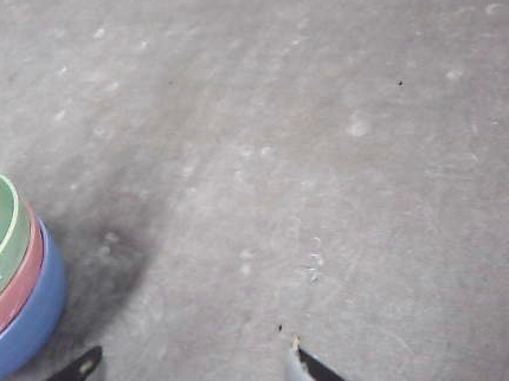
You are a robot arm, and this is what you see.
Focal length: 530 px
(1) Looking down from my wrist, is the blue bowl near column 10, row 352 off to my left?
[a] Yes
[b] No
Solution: a
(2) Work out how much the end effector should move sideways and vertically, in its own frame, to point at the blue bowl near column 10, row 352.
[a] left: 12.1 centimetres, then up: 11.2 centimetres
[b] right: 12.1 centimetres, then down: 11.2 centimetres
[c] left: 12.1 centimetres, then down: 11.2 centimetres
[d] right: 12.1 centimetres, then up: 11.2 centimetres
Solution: c
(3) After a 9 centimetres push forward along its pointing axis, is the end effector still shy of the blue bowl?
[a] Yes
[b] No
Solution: a
